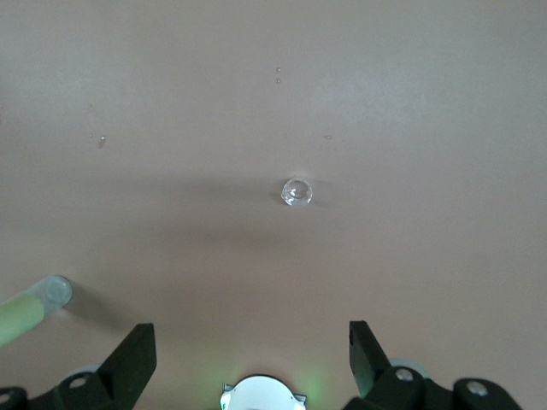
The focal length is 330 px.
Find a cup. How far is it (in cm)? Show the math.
Location: (297, 192)
Edge pixels: (281, 191), (312, 191)
Apparent span = 312 − 281 = 31 px
Actual span ≈ 5.8 cm
Distance = focal length × actual span / apparent span = 330 × 5.8 / 31 = 61.7 cm
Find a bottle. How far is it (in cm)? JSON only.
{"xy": [34, 308], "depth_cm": 63.5}
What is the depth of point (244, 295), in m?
0.691
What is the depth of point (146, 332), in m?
0.150
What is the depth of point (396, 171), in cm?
60.3
